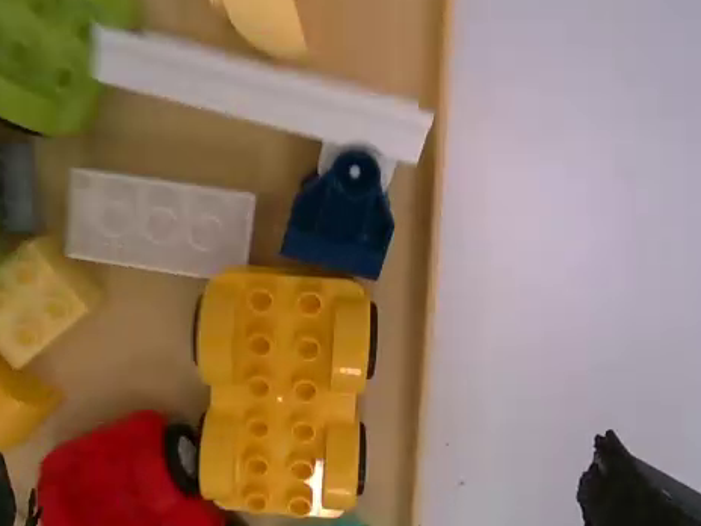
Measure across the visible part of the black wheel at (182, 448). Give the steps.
Actual span ≈ 2.6 cm
Endpoints: (182, 423), (182, 491)
Span in pixels = 491 - 423 = 68 px
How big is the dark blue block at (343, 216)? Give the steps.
Actual span ≈ 3.8 cm
Endpoints: (329, 269), (361, 152)
Span in pixels = √((361 - 329)² + (269 - 152)²) = 121 px
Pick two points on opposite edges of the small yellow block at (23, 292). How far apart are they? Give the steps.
Actual span ≈ 3.3 cm
Endpoints: (0, 268), (63, 333)
Span in pixels = √((63 - 0)² + (333 - 268)²) = 91 px
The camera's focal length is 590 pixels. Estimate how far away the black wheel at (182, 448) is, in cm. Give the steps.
Distance = focal length · actual span / span in pixels = 590 · 2.6 / 68 = 22.6 cm
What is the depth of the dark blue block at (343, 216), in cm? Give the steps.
Distance = focal length · actual span / span in pixels = 590 · 3.8 / 121 = 18.5 cm
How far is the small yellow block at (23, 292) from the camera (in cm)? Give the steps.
Distance = focal length · actual span / span in pixels = 590 · 3.3 / 91 = 21.4 cm
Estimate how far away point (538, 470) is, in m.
0.236
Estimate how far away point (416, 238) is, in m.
0.217
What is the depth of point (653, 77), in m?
0.198
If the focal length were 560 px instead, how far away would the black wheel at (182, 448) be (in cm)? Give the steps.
Distance = focal length · actual span / span in pixels = 560 · 2.6 / 68 = 21.4 cm
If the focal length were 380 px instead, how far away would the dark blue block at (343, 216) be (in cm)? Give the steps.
Distance = focal length · actual span / span in pixels = 380 · 3.8 / 121 = 11.9 cm
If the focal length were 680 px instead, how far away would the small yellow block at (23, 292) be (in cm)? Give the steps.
Distance = focal length · actual span / span in pixels = 680 · 3.3 / 91 = 24.7 cm
